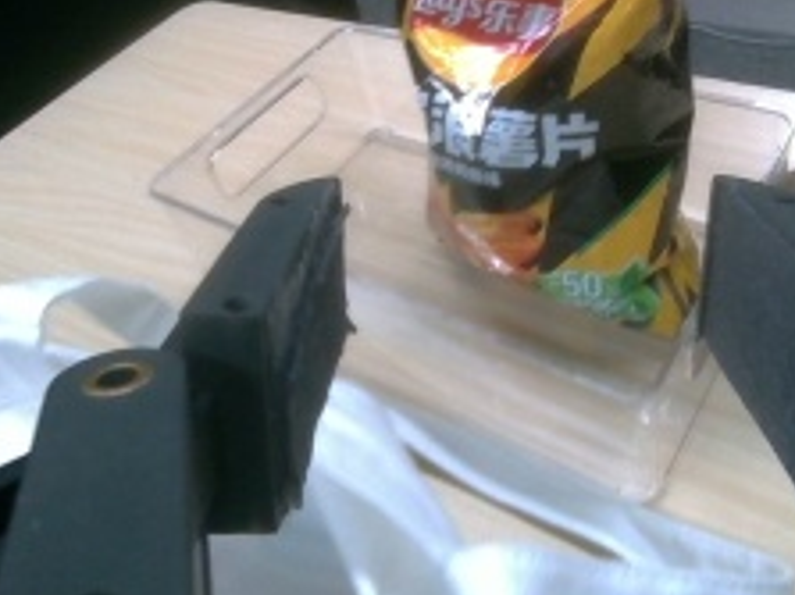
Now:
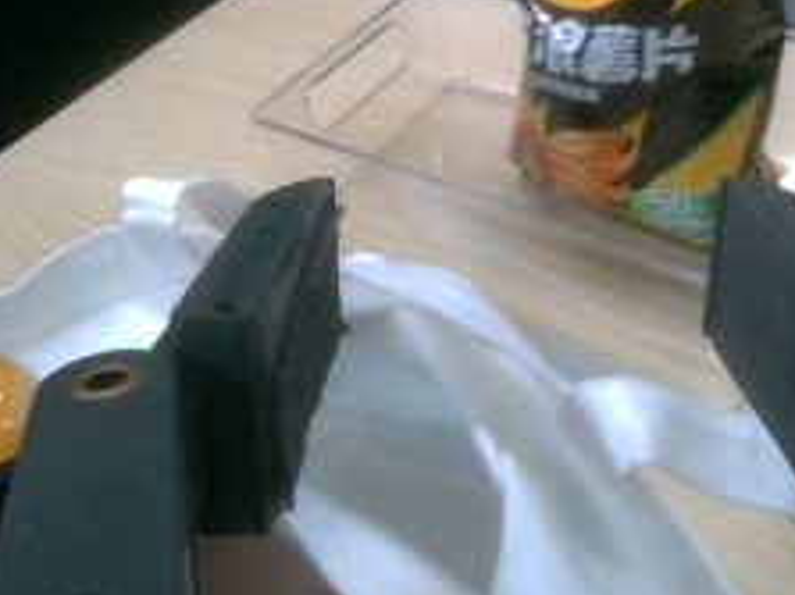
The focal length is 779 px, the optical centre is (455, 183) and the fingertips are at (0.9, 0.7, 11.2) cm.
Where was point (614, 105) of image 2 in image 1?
[517, 189]
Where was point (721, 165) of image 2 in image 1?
[633, 245]
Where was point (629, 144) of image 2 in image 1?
[536, 225]
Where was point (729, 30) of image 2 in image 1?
[631, 114]
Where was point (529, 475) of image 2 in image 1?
out of view
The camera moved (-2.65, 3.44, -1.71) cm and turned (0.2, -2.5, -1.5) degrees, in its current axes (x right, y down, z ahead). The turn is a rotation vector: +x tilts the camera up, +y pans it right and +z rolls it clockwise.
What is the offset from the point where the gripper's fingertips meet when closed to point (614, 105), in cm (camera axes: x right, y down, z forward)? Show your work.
Match in image 1: (517, 189)
Lens distortion: small
With the camera's turn undone = (517, 189) rotated by (-0.2, 2.5, 1.5) degrees = (551, 194)
Shift in y = 194 − 105 = 89 px
Pixels from centre = 194 − 183 = 11 px
Depth = (focal length × move down − pixels from centre × move ahead) / shift = (779 × 3.44 − 11 × (-1.71)) / 89 = (2679.76 − (-18.81)) / 89 = 2698.57 / 89 = 30.3 cm
Right of the camera = (x − centre x) × depth / focal length = (614 − 455) × 30.3 / 779 = 6.2 cm
Down from the camera = (y − centre y) × depth / focal length = (105 − 183) × 30.3 / 779 = -3.0 cm
From the fingertips = (right, down, depth) − fingertips = (6.2, -3.0, 30.3) − (0.9, 0.7, 11.2) = (5.3, -3.7, 19.1) cm
If I closed now, would that point be between the fingertips? no
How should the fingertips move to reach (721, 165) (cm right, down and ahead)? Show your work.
Match in image 1: (633, 245)
Lens distortion: small
With the camera's turn undone = (633, 245) rotated by (-0.2, 2.5, 1.5) degrees = (667, 254)
Shift in y = 254 − 165 = 89 px
Pixels from centre = 254 − 183 = 71 px
Depth = (focal length × move down − pixels from centre × move ahead) / shift = (779 × 3.44 − 71 × (-1.71)) / 89 = (2679.76 − (-121.41)) / 89 = 2801.17 / 89 = 31.5 cm
Right of the camera = (x − centre x) × depth / focal length = (721 − 455) × 31.5 / 779 = 10.8 cm
Down from the camera = (y − centre y) × depth / focal length = (165 − 183) × 31.5 / 779 = -0.7 cm
From the fingertips = (right, down, depth) − fingertips = (10.8, -0.7, 31.5) − (0.9, 0.7, 11.2) = (9.9, -1.4, 20.3) cm
If I closed now, would that point be between the fingertips? no
